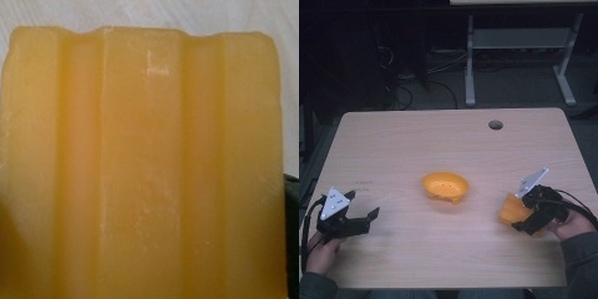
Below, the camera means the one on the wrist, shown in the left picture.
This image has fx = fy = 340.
Q1. What is the distance between the camera and the orange-yellow ridged block seen at 141,191 (cm)?
A1. Somewhere near 7.6 centimeters.

Q2. What's the camera's distance to the spot at 290,200 (cm)?
A2. That's 8.3 centimeters.

Q3. Tell me the distance from the viewpoint to the spot at 184,152. Report lengths in cm.
A3. I'd say 8.0 centimeters.

Q4. Please estimate how far the spot at 184,152 lies from the orange-yellow ridged block seen at 141,191. Report lengths in cm.
A4. approx 1.4 centimeters

Q5. What depth does the camera see the spot at 126,180 at (cm)?
A5. Around 7.6 centimeters.

Q6. How far is the spot at 101,179 from where the picture was taken (cm)?
A6. Close to 7.5 centimeters.

Q7. How far does the camera sit from the spot at 182,146 (cm)?
A7. About 8.0 centimeters from the camera.

